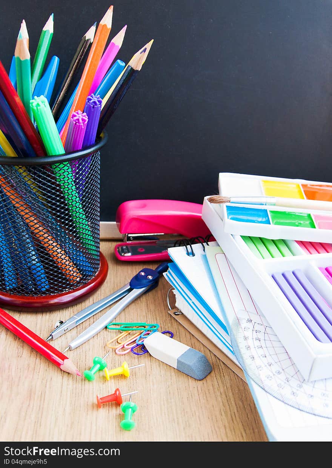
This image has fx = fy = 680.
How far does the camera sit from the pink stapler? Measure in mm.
About 617 millimetres
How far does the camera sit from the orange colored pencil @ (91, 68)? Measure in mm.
About 509 millimetres
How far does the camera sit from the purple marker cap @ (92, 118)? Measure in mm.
About 499 millimetres
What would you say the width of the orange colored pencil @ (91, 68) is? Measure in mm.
About 9 millimetres
